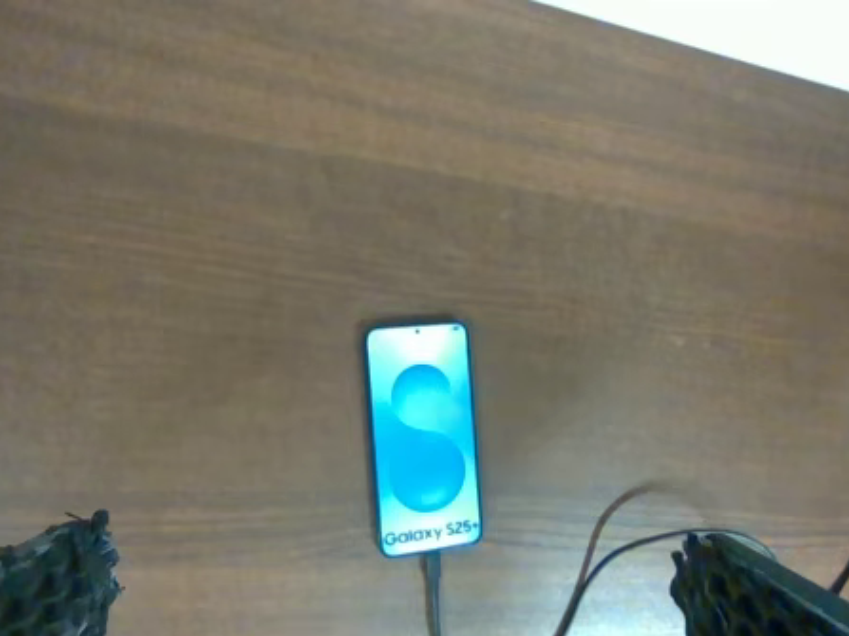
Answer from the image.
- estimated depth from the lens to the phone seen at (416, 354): 42.8 cm.
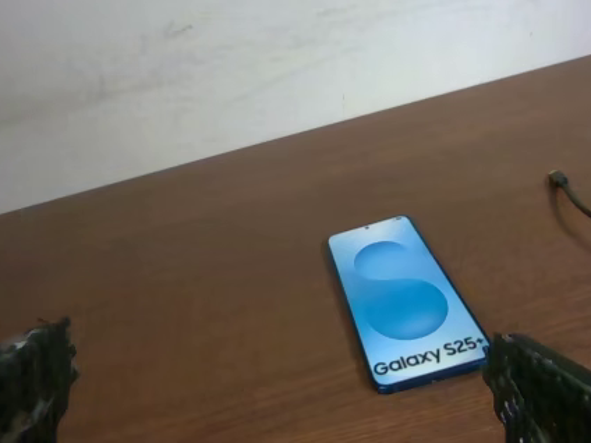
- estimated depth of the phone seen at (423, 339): 29.3 cm.
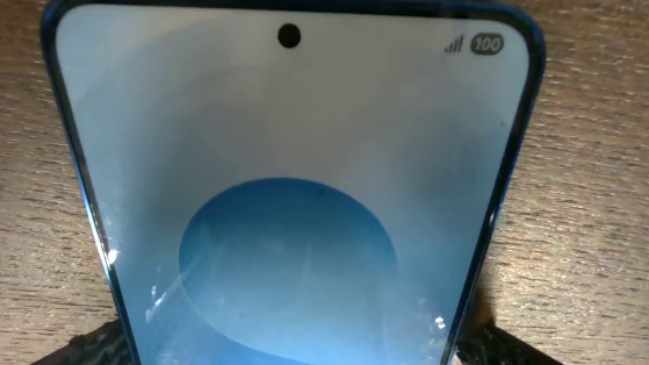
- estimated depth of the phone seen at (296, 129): 6.5 cm.
